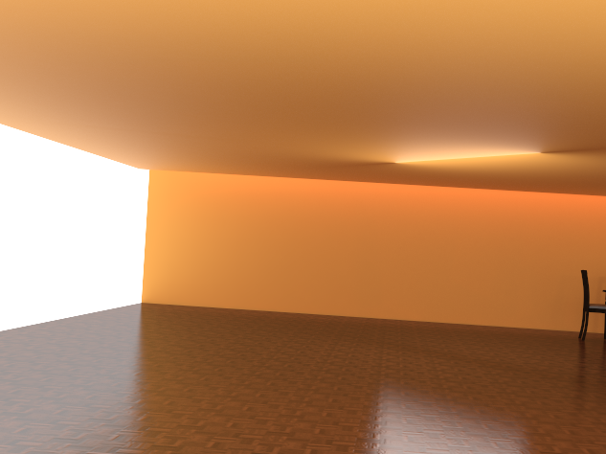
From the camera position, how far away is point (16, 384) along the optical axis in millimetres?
4825

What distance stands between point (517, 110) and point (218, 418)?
2356 mm

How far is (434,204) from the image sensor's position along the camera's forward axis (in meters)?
10.9

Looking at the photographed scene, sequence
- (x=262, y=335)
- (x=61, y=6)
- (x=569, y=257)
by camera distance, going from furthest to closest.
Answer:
(x=569, y=257), (x=262, y=335), (x=61, y=6)

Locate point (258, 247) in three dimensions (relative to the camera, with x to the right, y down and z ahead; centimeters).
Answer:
(-57, 27, 1110)

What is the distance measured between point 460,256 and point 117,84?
680 cm

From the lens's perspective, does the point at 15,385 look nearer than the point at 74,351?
Yes

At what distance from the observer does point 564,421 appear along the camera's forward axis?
4.56 meters

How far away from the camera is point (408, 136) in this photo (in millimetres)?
6148

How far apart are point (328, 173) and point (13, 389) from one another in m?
5.57

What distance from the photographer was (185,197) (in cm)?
1123

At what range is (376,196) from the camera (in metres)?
11.0

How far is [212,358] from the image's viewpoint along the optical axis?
20.7 feet

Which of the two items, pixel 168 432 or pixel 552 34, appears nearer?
pixel 552 34

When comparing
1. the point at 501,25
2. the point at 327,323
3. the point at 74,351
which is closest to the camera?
the point at 501,25

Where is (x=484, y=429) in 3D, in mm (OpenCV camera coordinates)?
(925, 1029, 4245)

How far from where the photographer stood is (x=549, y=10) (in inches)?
111

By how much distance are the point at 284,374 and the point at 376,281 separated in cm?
534

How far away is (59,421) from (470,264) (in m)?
7.61

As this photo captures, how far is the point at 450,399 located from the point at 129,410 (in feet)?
6.34

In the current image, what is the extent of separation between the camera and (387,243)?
10921 mm

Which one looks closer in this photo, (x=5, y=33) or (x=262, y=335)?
(x=5, y=33)

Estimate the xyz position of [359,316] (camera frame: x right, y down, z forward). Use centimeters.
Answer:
(73, 116, 1094)
